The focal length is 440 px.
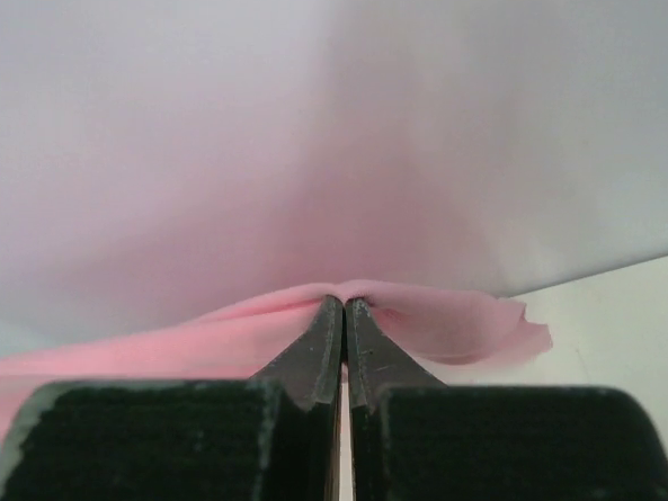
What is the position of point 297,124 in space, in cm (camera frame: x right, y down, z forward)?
(-3.0, -10.7, 37.5)

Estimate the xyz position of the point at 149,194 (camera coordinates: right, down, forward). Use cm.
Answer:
(-17.9, -5.4, 43.2)

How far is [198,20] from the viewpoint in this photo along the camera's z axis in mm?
313

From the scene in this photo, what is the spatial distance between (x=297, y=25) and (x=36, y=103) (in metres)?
0.221

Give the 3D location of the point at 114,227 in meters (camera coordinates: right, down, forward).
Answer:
(-0.230, -0.024, 0.467)

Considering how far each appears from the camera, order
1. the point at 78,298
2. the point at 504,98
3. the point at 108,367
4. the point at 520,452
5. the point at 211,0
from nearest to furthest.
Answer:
the point at 520,452 < the point at 108,367 < the point at 211,0 < the point at 504,98 < the point at 78,298

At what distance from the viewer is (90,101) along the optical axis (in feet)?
1.172

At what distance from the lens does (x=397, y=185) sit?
433 millimetres

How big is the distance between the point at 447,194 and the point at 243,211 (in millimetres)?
208

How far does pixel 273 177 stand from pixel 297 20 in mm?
146

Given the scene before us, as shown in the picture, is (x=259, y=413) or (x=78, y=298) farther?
(x=78, y=298)

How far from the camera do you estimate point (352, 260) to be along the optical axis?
527mm

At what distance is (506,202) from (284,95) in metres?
0.254

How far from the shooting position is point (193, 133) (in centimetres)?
38.0

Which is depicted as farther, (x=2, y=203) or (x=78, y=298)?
(x=78, y=298)

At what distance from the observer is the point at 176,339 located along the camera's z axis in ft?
0.644

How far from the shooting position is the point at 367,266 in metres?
0.536

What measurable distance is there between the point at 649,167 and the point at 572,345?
22.2 centimetres

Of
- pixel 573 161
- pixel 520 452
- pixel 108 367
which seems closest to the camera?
pixel 520 452

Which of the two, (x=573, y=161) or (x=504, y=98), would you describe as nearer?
(x=504, y=98)

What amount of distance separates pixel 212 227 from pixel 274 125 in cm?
14.9

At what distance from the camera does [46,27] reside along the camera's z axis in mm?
316

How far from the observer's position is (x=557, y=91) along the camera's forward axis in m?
0.357
